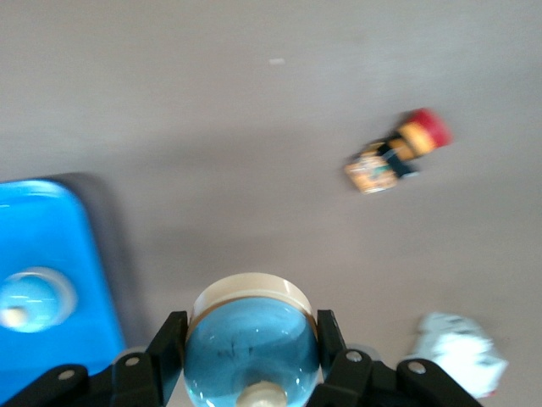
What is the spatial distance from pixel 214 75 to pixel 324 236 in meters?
0.177

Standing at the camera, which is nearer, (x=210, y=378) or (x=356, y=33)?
(x=210, y=378)

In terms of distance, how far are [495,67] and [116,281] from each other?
0.404 m

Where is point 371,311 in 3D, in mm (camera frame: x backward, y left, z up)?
(-336, -101, -110)

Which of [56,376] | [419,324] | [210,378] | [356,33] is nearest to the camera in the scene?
[56,376]

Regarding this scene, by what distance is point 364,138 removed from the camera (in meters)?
0.289

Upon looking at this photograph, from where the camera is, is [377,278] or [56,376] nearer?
[56,376]

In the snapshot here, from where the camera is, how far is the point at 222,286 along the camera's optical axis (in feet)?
0.480

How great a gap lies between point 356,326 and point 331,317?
22.0cm

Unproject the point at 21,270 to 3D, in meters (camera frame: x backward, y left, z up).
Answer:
(-0.337, 0.261, -0.068)

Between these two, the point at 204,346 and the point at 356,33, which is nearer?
the point at 204,346

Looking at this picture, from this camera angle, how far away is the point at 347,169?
29.7 cm

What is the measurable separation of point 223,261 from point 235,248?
1.8 centimetres

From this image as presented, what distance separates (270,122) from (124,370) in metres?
0.228

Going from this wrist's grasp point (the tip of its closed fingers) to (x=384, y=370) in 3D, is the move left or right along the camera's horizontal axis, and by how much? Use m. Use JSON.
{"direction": "right", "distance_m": 0.049}

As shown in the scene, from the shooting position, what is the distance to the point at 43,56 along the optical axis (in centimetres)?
28.3

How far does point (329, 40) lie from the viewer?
0.883 ft

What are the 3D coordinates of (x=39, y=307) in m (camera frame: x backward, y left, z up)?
(-0.311, 0.224, -0.098)

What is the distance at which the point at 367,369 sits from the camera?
10.5 cm

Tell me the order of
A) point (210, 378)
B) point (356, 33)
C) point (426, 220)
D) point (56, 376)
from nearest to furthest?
point (56, 376), point (210, 378), point (356, 33), point (426, 220)

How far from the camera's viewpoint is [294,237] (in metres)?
0.318

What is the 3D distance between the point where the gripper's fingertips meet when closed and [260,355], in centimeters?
4.2

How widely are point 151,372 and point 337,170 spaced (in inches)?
9.14

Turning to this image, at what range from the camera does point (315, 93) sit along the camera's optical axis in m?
0.281

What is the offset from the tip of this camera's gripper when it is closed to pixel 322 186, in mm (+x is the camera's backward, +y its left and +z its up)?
(-139, -56, 76)

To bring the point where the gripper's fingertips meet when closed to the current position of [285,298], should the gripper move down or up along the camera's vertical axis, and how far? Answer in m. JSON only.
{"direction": "up", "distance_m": 0.020}

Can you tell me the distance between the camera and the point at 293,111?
28.6 centimetres
